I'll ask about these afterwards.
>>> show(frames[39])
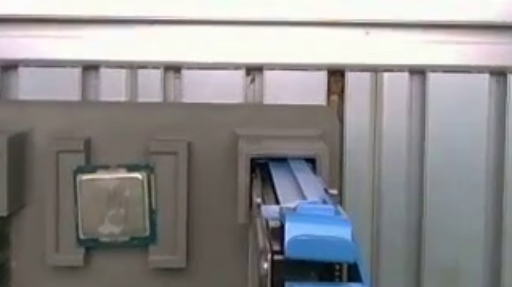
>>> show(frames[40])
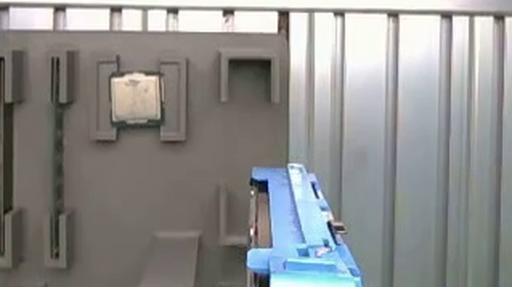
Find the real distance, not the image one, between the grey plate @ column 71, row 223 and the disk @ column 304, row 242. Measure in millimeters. About 324 mm.
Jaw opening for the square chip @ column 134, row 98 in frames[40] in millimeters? Probably around 34 mm.
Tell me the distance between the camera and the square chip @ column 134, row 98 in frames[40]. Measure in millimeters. 434 mm, roughly.
